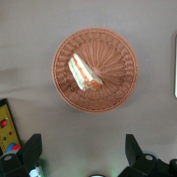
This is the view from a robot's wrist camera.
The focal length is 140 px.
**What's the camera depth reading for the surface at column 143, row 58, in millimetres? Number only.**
514

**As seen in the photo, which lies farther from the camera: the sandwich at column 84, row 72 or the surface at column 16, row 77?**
surface at column 16, row 77

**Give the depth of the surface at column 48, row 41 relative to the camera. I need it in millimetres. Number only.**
530

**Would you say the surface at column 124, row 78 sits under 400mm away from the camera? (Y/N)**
N

